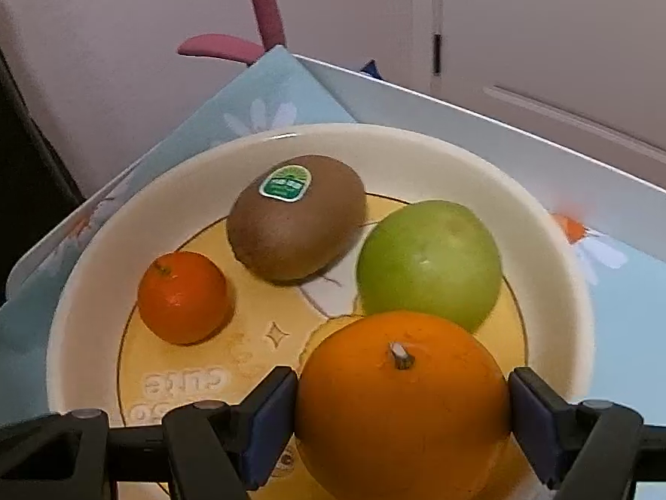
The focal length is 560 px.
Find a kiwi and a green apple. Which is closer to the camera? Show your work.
Kiwi: at (297, 219), depth: about 21.4 cm
Green apple: at (429, 264), depth: about 18.5 cm
Compare the depths: 18.5 < 21.4
Closer to the camera: green apple
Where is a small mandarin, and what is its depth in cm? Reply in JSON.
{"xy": [182, 298], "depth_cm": 19.8}
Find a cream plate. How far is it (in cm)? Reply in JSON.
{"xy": [90, 279], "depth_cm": 20.7}
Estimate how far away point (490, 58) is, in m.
1.261
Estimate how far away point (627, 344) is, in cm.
21.7
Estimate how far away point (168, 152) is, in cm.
24.5
